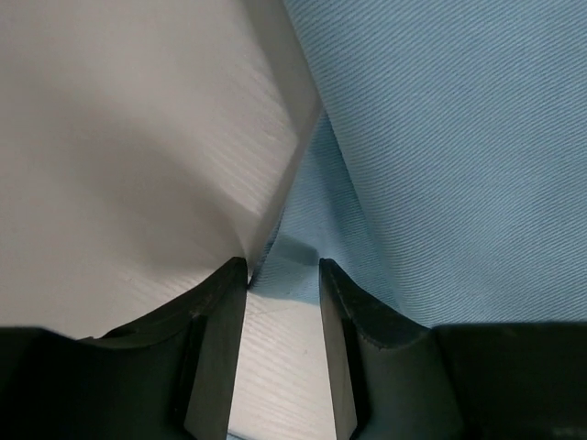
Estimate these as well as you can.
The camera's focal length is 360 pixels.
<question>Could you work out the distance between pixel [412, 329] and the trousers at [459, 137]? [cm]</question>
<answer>7.5</answer>
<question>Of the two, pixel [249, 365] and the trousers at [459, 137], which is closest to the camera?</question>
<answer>trousers at [459, 137]</answer>
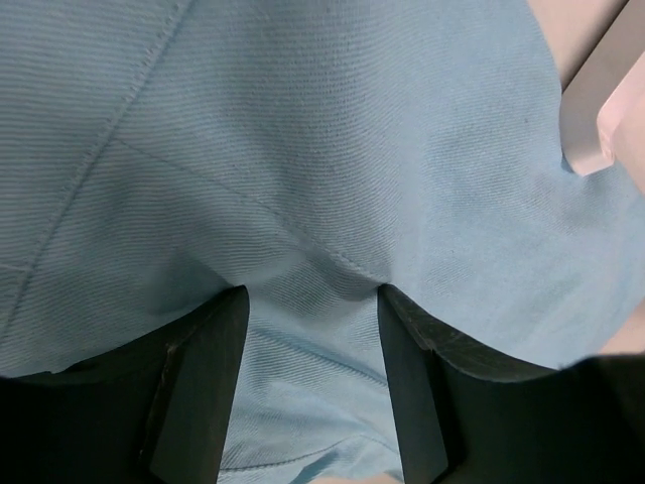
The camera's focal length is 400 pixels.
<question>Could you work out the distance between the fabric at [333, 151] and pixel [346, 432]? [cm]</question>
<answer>16.1</answer>
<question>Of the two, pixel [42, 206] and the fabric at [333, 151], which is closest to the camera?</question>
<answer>pixel [42, 206]</answer>
